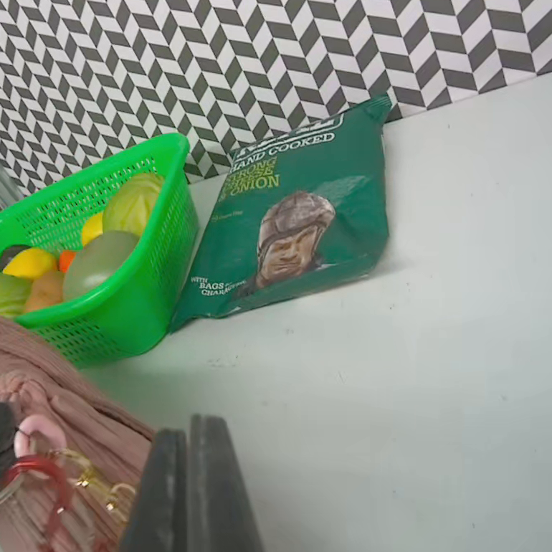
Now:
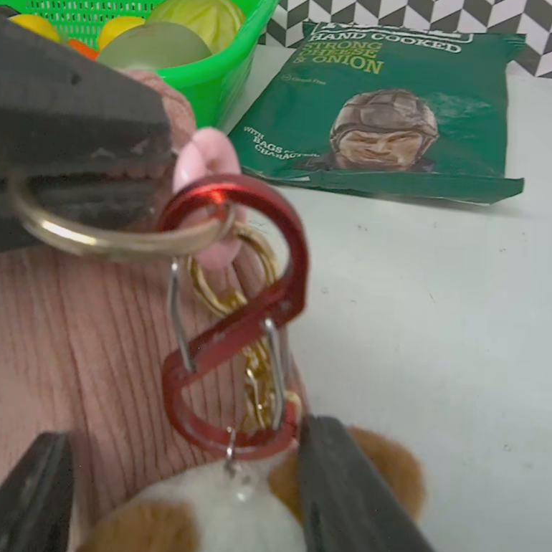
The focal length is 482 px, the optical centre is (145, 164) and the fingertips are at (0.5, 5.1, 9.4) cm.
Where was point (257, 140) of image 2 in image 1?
[202, 285]
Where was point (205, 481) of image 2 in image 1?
out of view
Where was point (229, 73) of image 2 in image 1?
[154, 253]
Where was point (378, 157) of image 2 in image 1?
[287, 264]
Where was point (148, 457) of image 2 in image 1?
out of view
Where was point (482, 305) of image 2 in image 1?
[376, 368]
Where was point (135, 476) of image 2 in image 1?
out of view
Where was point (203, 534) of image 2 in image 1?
out of view
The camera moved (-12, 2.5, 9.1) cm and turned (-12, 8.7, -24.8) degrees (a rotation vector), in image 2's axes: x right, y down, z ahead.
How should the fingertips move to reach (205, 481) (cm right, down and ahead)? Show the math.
Same point in image 1: out of view, so can't triangulate
Depth ≈ 9.1 cm
Right of the camera ≈ 1.1 cm
Down from the camera ≈ 5.6 cm
From the fingertips = (right, down, depth) - fingertips = (1.1, 5.6, 9.1) - (0.5, 5.1, 9.4) = (0.6, 0.5, -0.3) cm
Would the fingertips close on that exact spot? yes
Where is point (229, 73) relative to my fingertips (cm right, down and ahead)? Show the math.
Same point in image 1: (154, 253)
Lens distortion: small
Corrected for the turn = (154, 253) rotated by (12, -8.7, 24.8) degrees = (66, 134)
Shift in x = 66 - 229 = -163 px
Pixels from centre = 66 - 145 = -79 px
Depth = (focal length * move right - pixels from centre * move ahead) / shift = (482 * (-12) - (-79) * 9.1) / (-163) = (-5784 - (-718.9)) / (-163) = -5065.1 / (-163) = 31.1 cm
Right of the camera ≈ 5.4 cm
Down from the camera ≈ -5.5 cm
From the fingertips = (right, down, depth) - fingertips = (5.4, -5.5, 31.1) - (0.5, 5.1, 9.4) = (4.9, -10.6, 21.7) cm
Would the fingertips close on that exact spot? no
